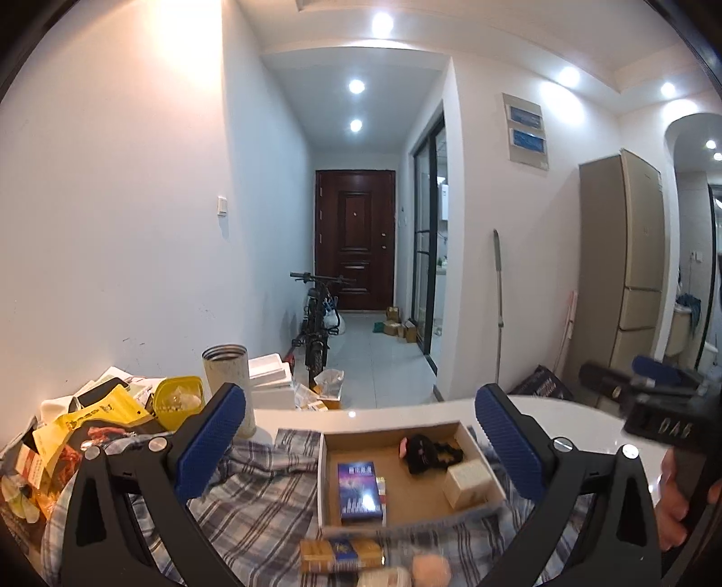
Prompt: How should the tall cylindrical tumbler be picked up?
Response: Grip it gently around its sides and keep it upright in case there is liquid inside.

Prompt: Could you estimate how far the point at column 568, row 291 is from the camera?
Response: 1.51m

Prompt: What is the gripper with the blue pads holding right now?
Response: Nothing, its jaws are open.

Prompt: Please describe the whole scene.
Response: A cluttered table with plaid fabric and an open shallow box of small items is in the foreground, seen between two black gripper jaws with blue pads. Behind it, a white-walled hallway leads to a dark reddish-brown door, with a bike parked along the way. A tall fridge stands on the right, and ceiling lights are on.

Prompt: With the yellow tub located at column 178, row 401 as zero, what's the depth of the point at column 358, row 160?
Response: 3.36m

